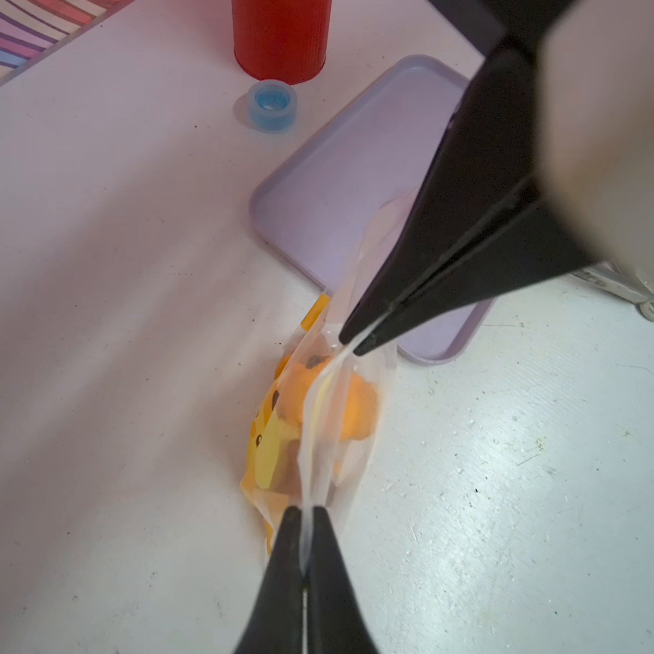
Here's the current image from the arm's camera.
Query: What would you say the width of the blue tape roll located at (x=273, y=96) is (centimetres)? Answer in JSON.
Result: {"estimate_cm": 5.0}
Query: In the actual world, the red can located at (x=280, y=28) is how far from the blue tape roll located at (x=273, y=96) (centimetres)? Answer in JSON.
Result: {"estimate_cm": 5.8}
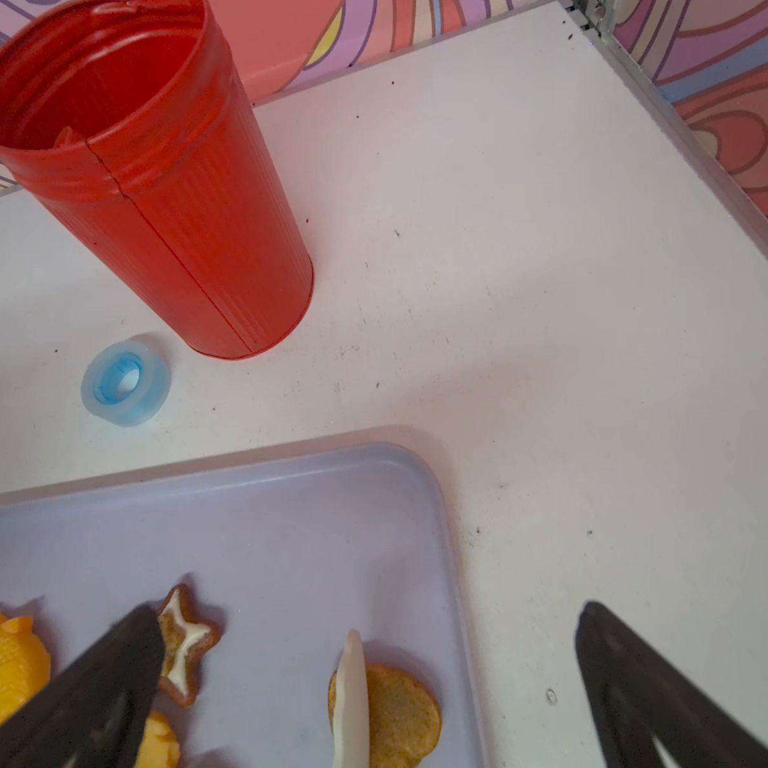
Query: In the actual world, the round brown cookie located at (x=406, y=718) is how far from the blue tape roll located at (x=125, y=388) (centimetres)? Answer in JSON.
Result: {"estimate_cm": 25.5}
